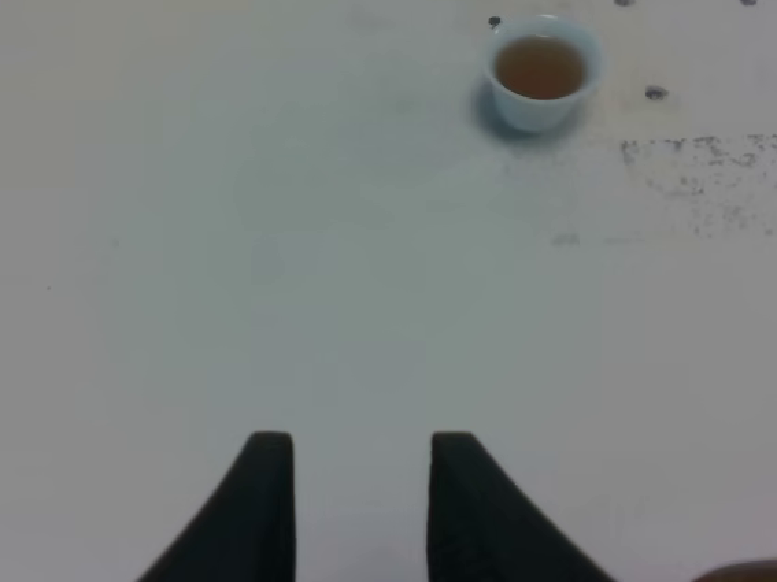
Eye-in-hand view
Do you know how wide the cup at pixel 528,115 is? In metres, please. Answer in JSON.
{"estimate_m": 0.05}
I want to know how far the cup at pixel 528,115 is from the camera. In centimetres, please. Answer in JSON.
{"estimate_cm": 40}
